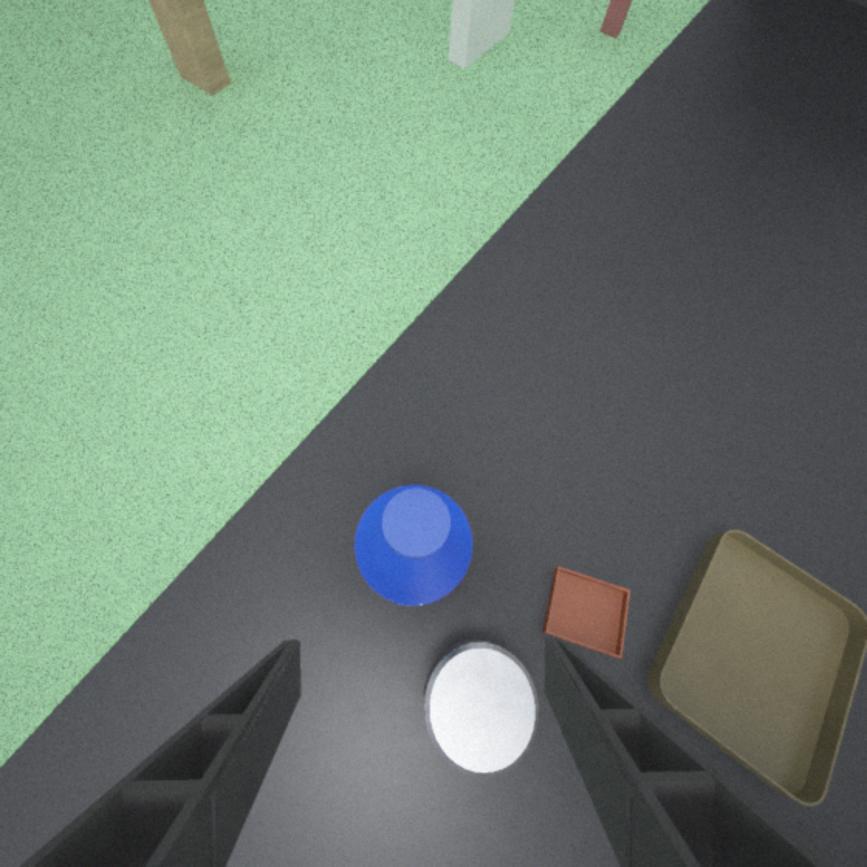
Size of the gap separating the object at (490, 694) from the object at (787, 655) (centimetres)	10.3 cm
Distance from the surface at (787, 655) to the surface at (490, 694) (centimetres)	26.9 cm
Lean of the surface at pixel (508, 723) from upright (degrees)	90°
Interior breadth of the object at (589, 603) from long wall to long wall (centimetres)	5.2 cm
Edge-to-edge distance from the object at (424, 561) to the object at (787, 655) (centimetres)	18.4 cm
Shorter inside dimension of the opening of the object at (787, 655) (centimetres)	13.2 cm
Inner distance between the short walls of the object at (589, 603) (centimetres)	6.1 cm
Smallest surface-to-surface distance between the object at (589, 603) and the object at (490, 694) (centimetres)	3.4 cm
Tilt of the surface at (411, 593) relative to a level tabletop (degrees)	63°
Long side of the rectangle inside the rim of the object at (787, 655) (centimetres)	16.4 cm
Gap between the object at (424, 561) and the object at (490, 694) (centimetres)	3.9 cm
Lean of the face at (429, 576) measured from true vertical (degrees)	27°
